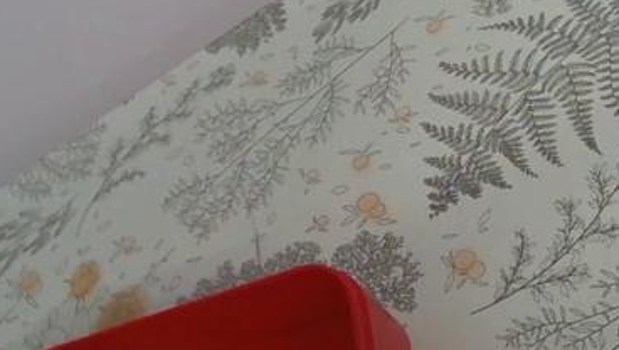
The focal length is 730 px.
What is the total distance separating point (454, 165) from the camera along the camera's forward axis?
344 mm

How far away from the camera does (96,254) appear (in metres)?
0.42

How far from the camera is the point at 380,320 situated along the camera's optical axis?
28.0 centimetres

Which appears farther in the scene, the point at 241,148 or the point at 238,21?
the point at 238,21

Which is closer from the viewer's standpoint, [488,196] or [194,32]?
[488,196]

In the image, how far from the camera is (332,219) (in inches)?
14.19

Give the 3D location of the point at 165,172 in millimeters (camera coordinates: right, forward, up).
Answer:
(-78, 426, 1)

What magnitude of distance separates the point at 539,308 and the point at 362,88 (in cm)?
15.8

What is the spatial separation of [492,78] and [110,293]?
22.7 cm

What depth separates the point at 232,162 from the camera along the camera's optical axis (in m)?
0.41

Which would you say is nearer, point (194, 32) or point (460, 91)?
point (460, 91)

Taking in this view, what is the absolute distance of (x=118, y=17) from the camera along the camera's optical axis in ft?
1.48

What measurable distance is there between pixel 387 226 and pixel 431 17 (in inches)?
4.97

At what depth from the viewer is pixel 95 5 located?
17.38 inches

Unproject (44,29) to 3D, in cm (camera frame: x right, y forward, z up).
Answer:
(-14.7, 44.1, 8.2)

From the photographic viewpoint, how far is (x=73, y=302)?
1.341 feet

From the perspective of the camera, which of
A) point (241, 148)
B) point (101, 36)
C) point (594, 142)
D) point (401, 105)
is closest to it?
point (594, 142)

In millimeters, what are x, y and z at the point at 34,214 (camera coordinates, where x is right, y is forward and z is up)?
(-158, 456, -23)

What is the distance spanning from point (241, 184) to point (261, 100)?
0.175 feet

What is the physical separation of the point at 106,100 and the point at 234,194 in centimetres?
13.6

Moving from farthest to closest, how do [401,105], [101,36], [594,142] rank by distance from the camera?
[101,36] → [401,105] → [594,142]

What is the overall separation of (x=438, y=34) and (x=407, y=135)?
0.06 metres

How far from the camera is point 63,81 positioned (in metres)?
0.47
